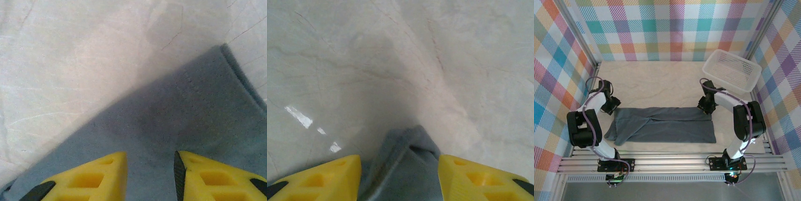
Input: How much higher or lower than the tool line is the flat shirt fabric located at (202, 114), as seen by the wrist camera?
Output: Up: 18 mm
Input: Side offset from my fingertips to the flat shirt fabric located at (202, 114)?
Output: Right: 27 mm
Input: how much further forward from fingertips to the flat shirt fabric located at (202, 114)
Output: 15 mm
